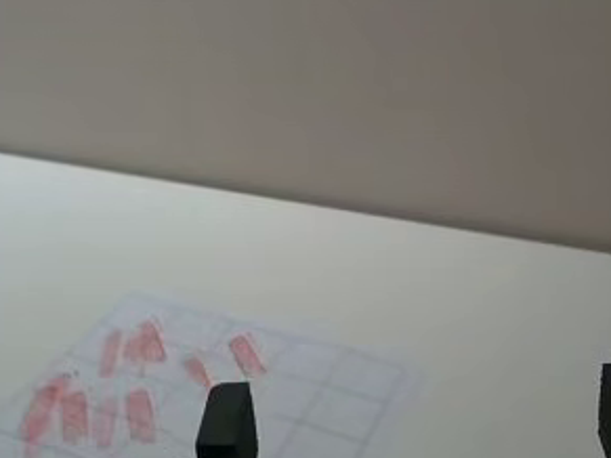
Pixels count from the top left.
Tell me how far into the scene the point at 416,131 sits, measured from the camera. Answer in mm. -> 583 mm.
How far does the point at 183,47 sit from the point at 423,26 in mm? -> 186 mm.
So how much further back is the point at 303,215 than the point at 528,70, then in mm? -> 105 mm.
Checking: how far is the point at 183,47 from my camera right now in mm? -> 623 mm.
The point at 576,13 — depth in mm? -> 499 mm.
